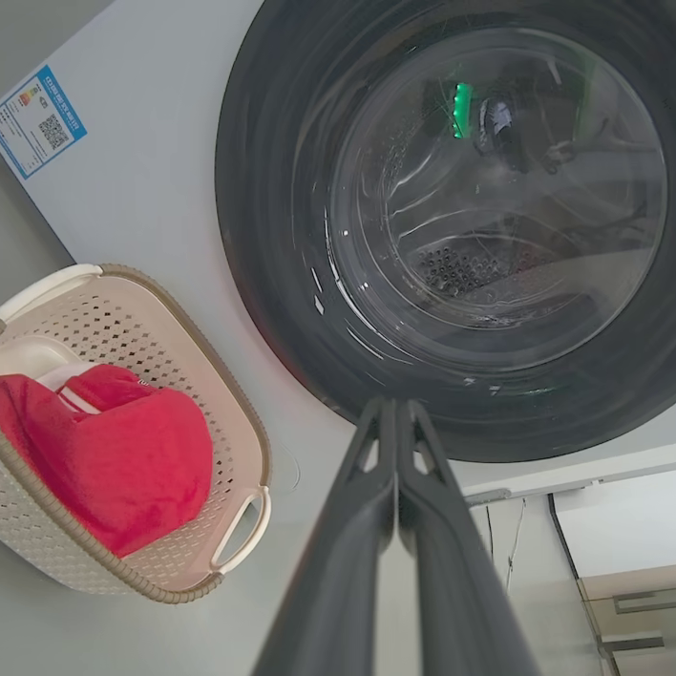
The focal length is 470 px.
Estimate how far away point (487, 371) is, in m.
0.46
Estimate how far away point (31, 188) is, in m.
0.43
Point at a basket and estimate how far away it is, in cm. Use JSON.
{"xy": [102, 311], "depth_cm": 42.3}
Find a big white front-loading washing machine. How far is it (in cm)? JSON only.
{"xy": [560, 216], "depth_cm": 42.5}
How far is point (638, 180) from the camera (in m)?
0.39
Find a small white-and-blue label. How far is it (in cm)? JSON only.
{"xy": [34, 122], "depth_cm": 40.6}
